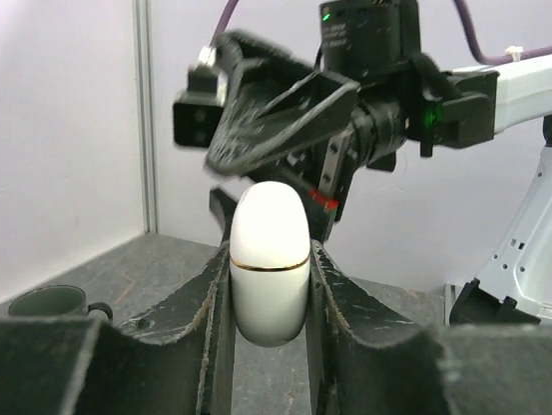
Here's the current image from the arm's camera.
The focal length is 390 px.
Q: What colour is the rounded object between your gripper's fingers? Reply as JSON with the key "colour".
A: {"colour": "white"}
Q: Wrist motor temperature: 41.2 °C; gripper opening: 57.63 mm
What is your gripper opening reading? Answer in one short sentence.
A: My gripper opening reads 57.63 mm.
Q: depth from camera for the point at (269, 264)
A: about 0.099 meters
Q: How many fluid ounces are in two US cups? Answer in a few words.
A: 16 US fluid ounces
Q: How far off is the spot at (361, 145) from whoever took this picture?
A: about 0.263 meters
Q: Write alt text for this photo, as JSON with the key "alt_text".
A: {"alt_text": "A robot gripper holds a smooth, rounded white object, with another robot arm and a dark mug in the background."}
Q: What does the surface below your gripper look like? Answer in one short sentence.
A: It is a flat, grey surface.
